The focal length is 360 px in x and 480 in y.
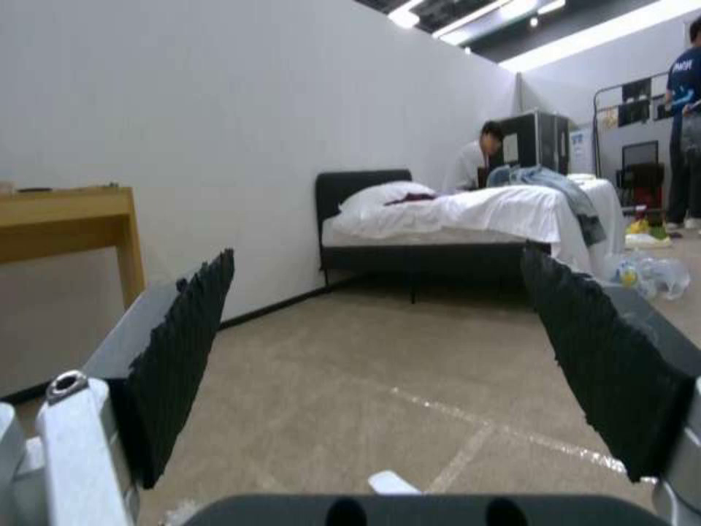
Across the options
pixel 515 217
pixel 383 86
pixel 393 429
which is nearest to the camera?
pixel 393 429

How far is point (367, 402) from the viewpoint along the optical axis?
1.398m

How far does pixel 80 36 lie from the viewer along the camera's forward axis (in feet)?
6.596

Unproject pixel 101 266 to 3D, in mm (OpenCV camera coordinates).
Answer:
(-1491, 21, 2093)

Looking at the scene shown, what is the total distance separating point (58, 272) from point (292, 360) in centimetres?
136.1

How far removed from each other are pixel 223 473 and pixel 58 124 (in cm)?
180.8

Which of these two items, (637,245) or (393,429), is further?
(637,245)

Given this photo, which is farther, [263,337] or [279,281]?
[279,281]

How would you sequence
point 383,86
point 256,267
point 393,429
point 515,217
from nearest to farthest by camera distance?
point 393,429 < point 515,217 < point 256,267 < point 383,86

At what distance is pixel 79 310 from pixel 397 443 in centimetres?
192.9

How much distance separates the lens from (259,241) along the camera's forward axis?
278.8 centimetres

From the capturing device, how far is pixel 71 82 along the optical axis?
198.0 cm

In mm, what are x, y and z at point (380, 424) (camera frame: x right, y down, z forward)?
(98, 432, 1251)

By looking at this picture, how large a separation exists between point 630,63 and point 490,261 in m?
4.685

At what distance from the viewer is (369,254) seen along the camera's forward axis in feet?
9.291

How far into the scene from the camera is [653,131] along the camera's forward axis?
4602 mm

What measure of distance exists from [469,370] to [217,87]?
2243mm

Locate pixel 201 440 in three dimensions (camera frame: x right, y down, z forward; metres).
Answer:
(-0.554, 0.495, 1.297)

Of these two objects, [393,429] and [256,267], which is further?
[256,267]

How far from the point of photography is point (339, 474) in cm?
104.0

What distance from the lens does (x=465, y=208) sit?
2240 millimetres

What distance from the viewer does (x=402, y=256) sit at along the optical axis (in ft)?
8.576

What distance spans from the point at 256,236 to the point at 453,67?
3625 millimetres
